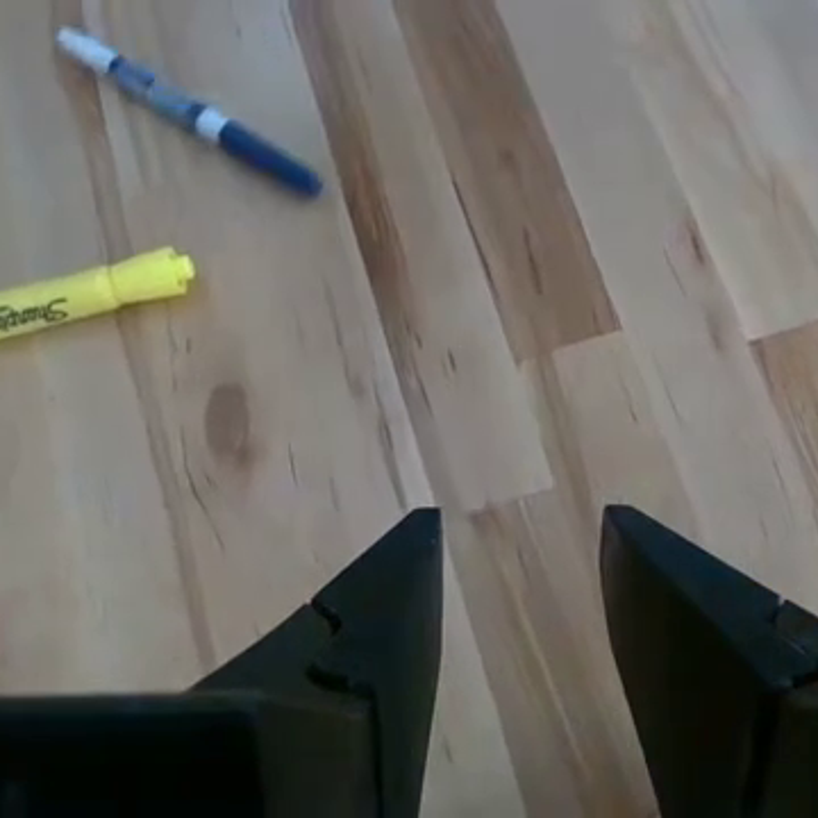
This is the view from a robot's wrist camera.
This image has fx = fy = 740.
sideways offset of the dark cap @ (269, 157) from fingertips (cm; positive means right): -8.8
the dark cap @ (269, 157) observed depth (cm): 29.5
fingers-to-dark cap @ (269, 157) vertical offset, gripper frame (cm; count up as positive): +4.8
